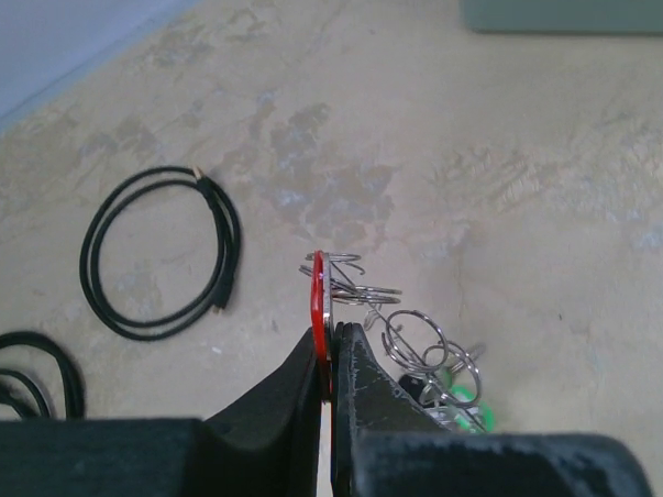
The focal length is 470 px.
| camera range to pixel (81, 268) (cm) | 44.0 |
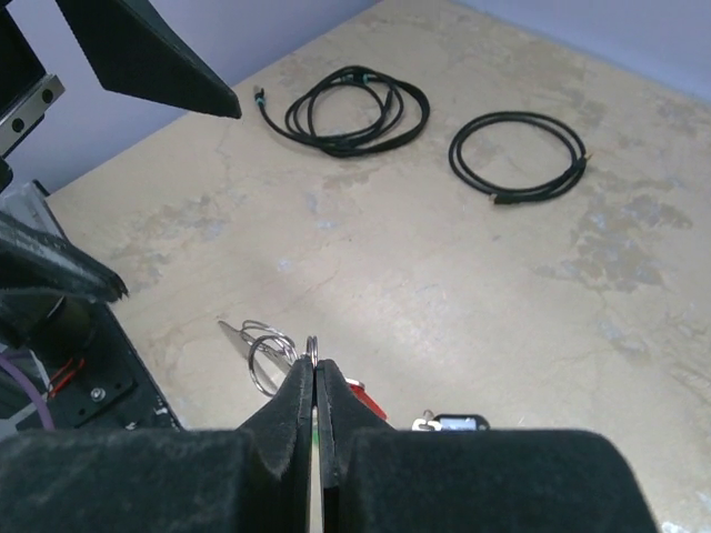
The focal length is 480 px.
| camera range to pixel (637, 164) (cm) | 57.1 |
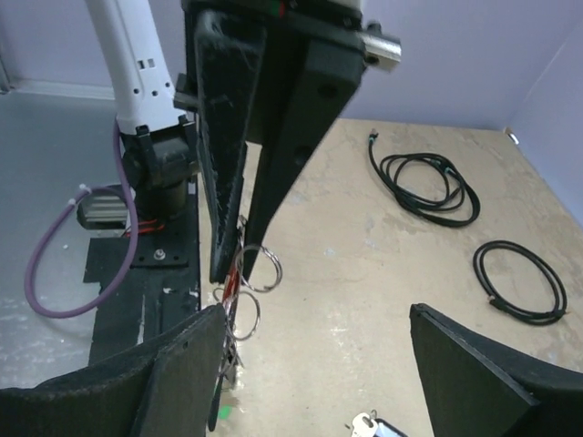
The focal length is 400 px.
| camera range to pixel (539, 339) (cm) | 53.0 |
